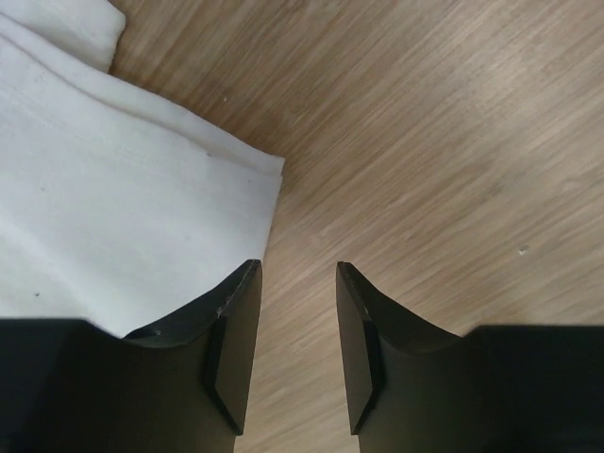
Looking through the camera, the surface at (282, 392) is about 24.0 cm away.
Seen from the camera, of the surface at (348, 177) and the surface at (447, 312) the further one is the surface at (447, 312).
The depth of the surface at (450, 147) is 15.5 cm.
